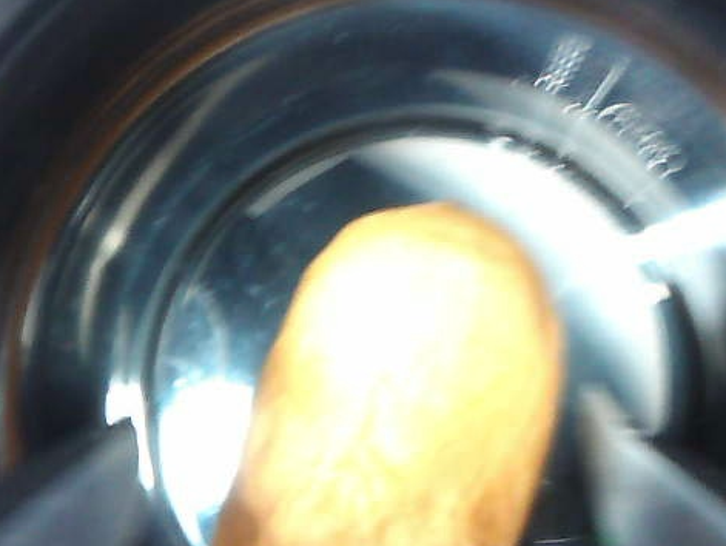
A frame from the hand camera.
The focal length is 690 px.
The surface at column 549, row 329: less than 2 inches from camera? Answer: No.
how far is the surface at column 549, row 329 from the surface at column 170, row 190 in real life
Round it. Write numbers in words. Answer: Four inches.
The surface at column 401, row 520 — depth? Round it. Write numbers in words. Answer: Four inches.
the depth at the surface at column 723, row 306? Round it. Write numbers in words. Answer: Six inches.
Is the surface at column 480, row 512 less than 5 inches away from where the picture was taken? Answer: Yes.
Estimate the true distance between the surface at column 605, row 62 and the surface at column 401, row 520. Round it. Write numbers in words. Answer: Four inches.
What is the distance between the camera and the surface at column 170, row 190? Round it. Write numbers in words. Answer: Six inches.
